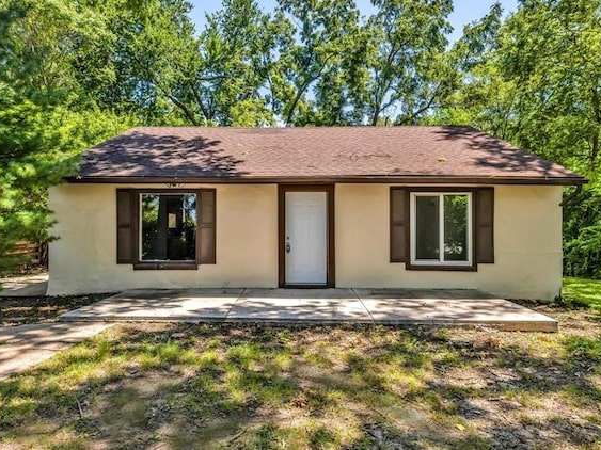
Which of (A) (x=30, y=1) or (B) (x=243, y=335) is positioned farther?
(A) (x=30, y=1)

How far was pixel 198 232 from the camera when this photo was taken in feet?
26.6

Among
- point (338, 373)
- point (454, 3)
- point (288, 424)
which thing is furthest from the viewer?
point (454, 3)

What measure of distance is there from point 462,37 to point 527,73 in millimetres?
7349

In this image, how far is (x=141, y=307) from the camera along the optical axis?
6.46 m

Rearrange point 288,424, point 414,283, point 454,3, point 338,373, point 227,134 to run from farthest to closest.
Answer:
point 454,3
point 227,134
point 414,283
point 338,373
point 288,424

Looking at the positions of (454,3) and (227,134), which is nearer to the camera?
(227,134)

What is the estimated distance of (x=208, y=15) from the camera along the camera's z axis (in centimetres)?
2204

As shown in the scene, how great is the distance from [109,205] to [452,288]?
23.4ft

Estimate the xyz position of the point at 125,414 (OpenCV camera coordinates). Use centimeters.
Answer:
(-143, 155, 324)

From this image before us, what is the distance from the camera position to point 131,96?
2125cm

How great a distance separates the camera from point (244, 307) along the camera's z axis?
256 inches

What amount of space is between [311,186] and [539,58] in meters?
10.4

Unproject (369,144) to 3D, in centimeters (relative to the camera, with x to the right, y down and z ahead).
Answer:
(169, -197, 972)

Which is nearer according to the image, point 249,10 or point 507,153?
point 507,153

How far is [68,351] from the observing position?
15.1ft

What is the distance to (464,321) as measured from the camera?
577cm

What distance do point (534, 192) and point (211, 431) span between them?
300 inches

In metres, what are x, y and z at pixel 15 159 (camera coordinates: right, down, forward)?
(-4.70, -1.08, 6.52)

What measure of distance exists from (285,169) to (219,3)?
1798 centimetres

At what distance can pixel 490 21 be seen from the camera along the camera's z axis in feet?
63.9

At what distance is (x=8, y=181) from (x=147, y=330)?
10.5 ft

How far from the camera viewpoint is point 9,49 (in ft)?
20.9
